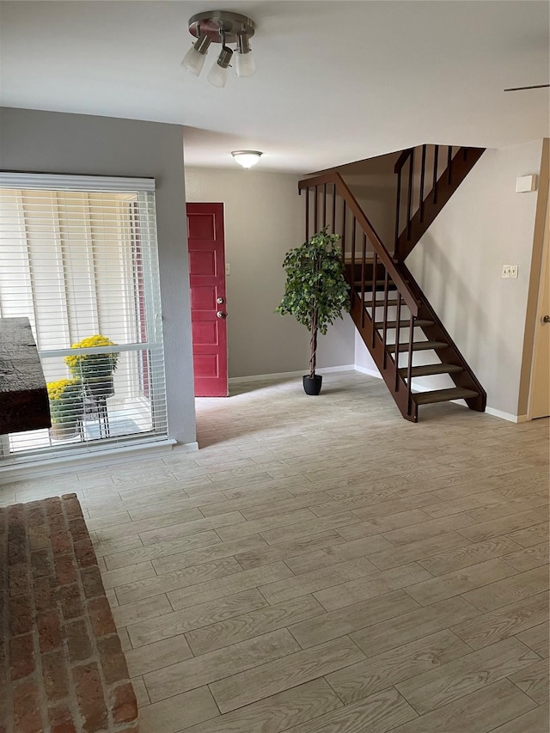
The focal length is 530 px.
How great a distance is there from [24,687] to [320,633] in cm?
109

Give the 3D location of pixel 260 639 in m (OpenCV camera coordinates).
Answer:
(-0.05, 1.06, 2.06)

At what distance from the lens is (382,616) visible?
2182 millimetres

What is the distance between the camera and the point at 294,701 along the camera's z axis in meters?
1.77

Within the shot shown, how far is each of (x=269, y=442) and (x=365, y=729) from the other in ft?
8.64

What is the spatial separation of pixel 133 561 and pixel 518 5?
2.78 metres

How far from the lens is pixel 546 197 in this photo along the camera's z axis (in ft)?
13.9

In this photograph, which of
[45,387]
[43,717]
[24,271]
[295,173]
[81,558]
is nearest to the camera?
[45,387]

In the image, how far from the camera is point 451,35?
2104mm

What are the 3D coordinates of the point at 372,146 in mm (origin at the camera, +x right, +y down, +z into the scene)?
(817, -1843, 4457)

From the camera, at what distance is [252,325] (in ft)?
20.1

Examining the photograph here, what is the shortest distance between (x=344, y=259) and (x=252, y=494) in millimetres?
3058

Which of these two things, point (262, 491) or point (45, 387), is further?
point (262, 491)

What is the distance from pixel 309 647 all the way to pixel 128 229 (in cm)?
283

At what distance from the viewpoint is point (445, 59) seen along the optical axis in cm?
237

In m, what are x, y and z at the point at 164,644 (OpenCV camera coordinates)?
(-0.42, 1.06, 2.04)

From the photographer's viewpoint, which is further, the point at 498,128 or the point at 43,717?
the point at 498,128

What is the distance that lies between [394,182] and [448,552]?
4.99m

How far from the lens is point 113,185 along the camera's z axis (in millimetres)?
3430

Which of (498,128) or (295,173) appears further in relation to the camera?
(295,173)

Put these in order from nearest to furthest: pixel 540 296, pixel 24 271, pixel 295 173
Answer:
pixel 24 271 → pixel 540 296 → pixel 295 173

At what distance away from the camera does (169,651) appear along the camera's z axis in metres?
2.00

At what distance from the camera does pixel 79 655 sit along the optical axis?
1565mm
